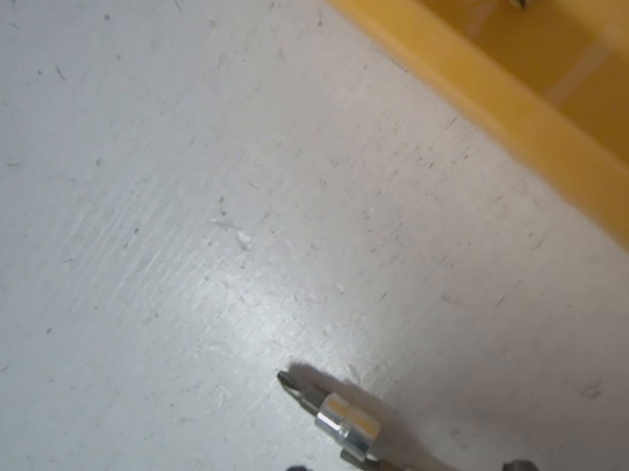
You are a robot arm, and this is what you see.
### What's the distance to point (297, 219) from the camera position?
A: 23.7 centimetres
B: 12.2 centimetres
B

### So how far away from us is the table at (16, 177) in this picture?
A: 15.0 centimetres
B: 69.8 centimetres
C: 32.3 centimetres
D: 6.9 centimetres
A

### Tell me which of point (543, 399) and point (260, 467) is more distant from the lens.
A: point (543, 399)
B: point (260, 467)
B

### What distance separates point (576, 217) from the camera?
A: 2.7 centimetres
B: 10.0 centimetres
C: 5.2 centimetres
B

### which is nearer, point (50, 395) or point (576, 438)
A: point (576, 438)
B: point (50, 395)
A

